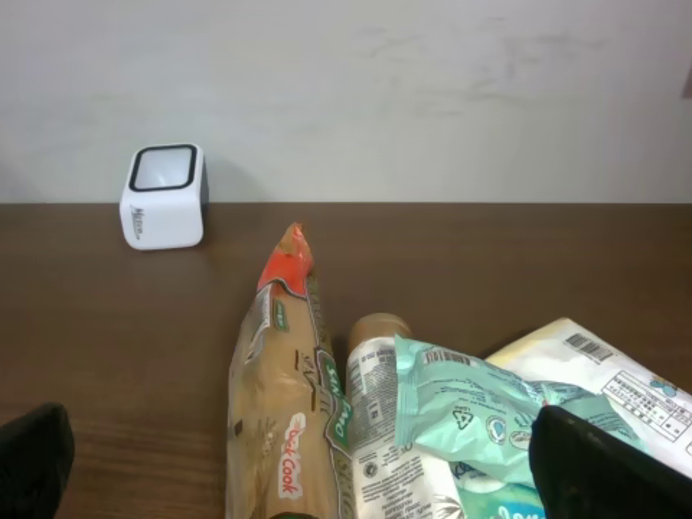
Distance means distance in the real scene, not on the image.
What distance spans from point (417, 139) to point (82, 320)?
43.0cm

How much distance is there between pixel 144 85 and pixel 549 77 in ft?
1.59

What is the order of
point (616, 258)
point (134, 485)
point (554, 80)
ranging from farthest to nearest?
point (554, 80) > point (616, 258) > point (134, 485)

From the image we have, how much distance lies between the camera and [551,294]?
0.44 metres

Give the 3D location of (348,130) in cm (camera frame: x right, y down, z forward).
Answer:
(0.1, -16.2, 58.8)

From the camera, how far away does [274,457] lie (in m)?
0.21

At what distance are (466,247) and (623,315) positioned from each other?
0.525ft

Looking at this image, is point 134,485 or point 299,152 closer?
point 134,485

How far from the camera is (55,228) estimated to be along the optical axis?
57.7cm

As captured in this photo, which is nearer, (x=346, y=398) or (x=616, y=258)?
(x=346, y=398)

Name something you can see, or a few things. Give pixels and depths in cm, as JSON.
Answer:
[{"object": "scanner", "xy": [162, 195], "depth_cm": 49.9}, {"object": "small beige-capped tube", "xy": [378, 366], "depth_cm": 28.5}, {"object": "teal pouch", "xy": [475, 418], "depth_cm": 22.8}]

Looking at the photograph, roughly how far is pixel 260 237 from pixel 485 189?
0.30 m

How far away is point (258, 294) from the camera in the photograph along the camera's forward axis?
32.5 centimetres

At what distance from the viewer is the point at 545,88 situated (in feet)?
1.83

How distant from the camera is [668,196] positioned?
2.026 ft

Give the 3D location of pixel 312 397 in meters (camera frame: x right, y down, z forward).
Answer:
(-0.019, 0.073, 0.249)

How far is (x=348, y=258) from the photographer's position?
0.50 metres

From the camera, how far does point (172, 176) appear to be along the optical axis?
526 millimetres
